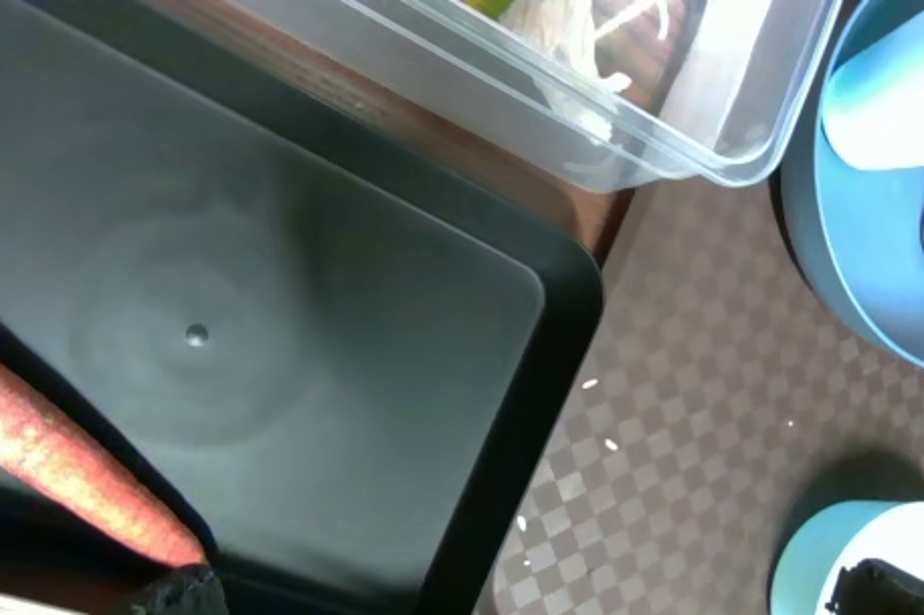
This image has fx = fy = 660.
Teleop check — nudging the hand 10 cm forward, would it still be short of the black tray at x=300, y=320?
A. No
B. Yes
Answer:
B
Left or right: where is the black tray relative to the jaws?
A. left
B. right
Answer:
A
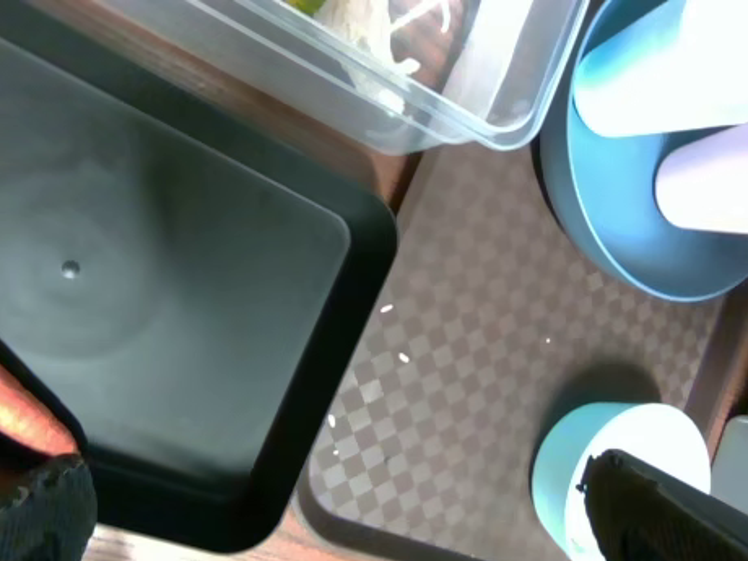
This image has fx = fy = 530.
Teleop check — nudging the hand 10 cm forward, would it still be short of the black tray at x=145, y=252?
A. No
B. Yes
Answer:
B
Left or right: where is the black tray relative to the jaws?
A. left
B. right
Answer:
A
